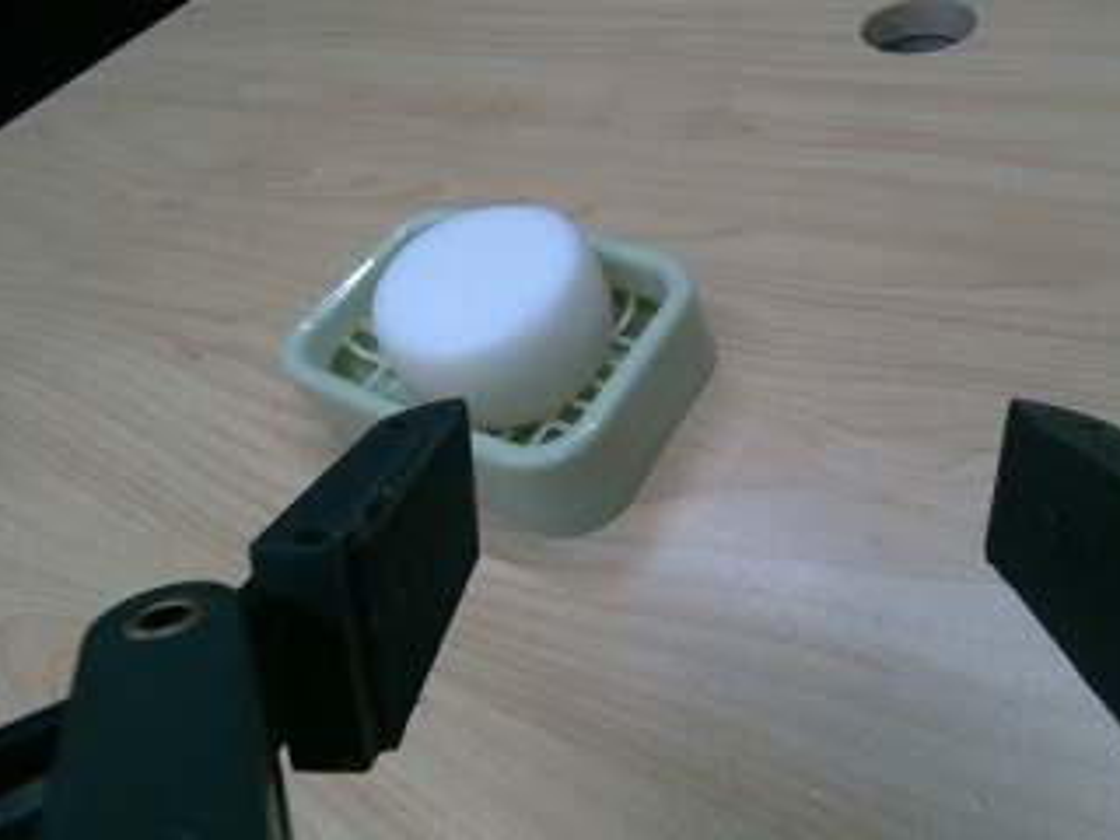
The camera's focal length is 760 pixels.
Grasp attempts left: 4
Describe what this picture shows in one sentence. A white rounded block sits in a pale green dish with a slatted base on a wooden table, with two dark gripper fingers in the foreground.
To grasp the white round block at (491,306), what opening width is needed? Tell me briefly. 6.3cm
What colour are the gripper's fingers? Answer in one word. Black
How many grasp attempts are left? There are 4 grasp attempts left.
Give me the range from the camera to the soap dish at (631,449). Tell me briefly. About 21.0cm from the camera.
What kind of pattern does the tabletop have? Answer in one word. Woodgrain
